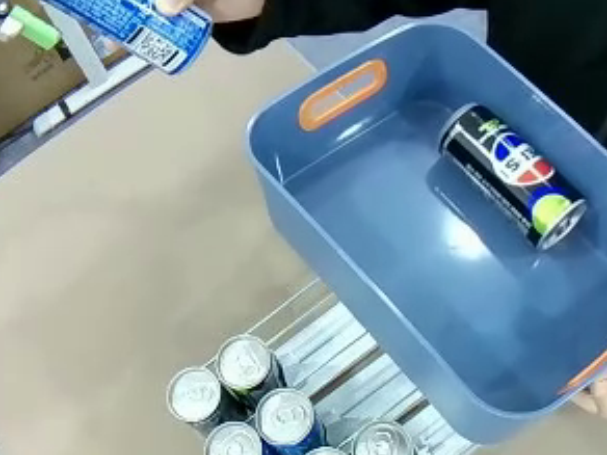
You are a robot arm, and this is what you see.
[request] What's the camera's distance to pixel x=44, y=389? Report lengths in m. No need to be exact.
[reply] That's 0.83 m.
[request] Camera-to-pixel x=541, y=109 range? Report lengths in m. No need to be exact.
[reply] Looks like 0.52 m.
[request] Could you check which is nearer to the camera, pixel x=531, y=327 or pixel x=13, y=156?
[reply] It looks like pixel x=531, y=327 is nearer.
